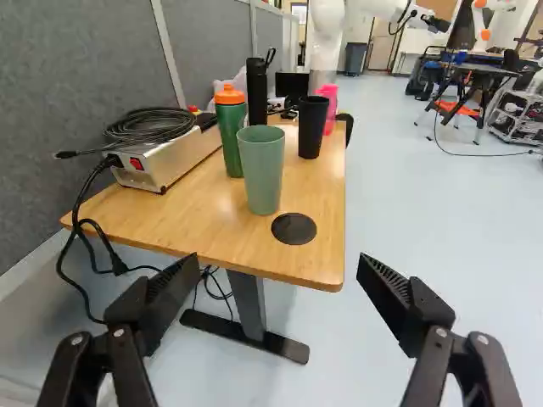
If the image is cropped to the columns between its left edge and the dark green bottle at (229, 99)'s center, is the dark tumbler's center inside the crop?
no
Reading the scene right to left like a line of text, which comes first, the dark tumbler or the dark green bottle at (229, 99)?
the dark tumbler
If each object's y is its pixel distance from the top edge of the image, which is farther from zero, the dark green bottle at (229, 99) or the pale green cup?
the pale green cup
